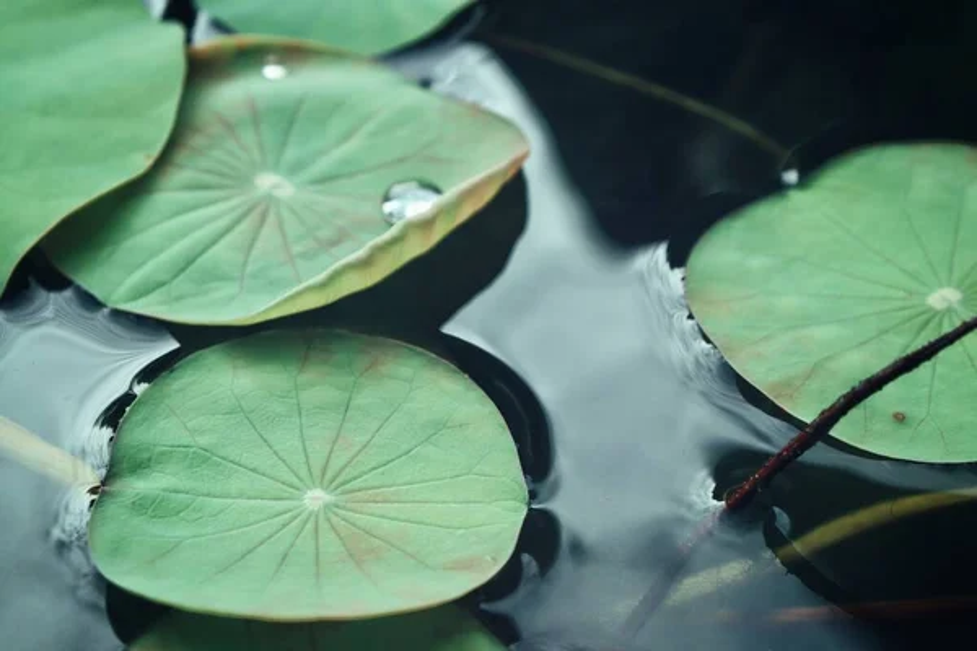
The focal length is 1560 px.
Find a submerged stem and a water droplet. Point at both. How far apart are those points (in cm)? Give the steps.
Submerged stem: at (645, 90), depth ~ 42.9 cm
Water droplet: at (409, 200), depth ~ 38.0 cm
Difference across the image ~ 7.1 cm
Depth difference = 42.9 - 38.0 = 4.9 cm
Straight-line distance = sqrt(difference across the image**2 + depth difference**2) = sqrt(7.1**2 + 4.9**2) = 8.6 cm
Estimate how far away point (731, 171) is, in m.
0.407
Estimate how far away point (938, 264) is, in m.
0.374
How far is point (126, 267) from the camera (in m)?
0.361
